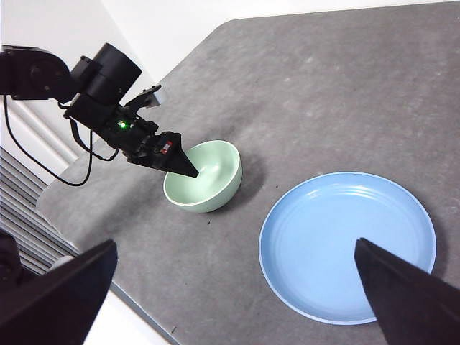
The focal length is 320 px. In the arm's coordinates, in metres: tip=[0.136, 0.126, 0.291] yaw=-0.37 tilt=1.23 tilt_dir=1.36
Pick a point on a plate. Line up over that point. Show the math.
Plate: pixel (346, 245)
Spot straight below the gripper: below the image
Offset right in the image: about 0.030 m
Offset up in the image: about 0.161 m
Image right, in the arm's axes = (cos(yaw), sin(yaw)) = (cos(-0.37), sin(-0.37)) = (0.932, -0.362)
Image up, in the arm's axes = (-sin(yaw), cos(yaw)) = (0.362, 0.932)
Move = offset right * image right + offset up * image up = 0.030 * (0.932, -0.362) + 0.161 * (0.362, 0.932) = (0.086, 0.139) m
New position = tip + move = (0.136, 0.126) + (0.086, 0.139) = (0.222, 0.265) m
Length of the move = sqrt(0.086^2 + 0.139^2) = 0.163 m
Lined up before moving (within 0.02 m)? 0.163 >= 0.02, so no
